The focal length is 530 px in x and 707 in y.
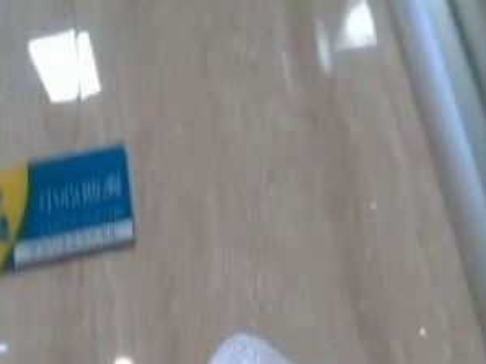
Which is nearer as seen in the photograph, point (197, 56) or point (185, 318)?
point (185, 318)

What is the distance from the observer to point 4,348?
369 millimetres

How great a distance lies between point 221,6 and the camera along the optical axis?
0.48m

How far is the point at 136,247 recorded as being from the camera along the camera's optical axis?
39.7 cm

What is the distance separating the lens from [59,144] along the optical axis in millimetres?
431

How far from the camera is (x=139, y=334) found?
37.3 centimetres

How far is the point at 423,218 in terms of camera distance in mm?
407

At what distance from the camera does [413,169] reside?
16.63 inches

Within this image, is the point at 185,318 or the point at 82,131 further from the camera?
the point at 82,131

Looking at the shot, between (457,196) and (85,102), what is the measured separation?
0.996 feet

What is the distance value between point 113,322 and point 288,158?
164mm

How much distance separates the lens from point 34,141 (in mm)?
431

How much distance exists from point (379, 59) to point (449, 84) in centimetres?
6.0

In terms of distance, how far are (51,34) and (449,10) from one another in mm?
339

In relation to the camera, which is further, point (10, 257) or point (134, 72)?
point (134, 72)

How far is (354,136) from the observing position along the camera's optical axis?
0.43 meters

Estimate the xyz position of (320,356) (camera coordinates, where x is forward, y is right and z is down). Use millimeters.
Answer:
(368, 56, 93)

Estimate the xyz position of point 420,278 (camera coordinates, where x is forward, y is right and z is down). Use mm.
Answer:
(390, 133, 54)

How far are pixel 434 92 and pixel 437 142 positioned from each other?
0.03 meters

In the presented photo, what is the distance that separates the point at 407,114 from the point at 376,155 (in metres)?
0.04

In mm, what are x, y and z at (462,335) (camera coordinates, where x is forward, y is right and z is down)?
(375, 161, 84)
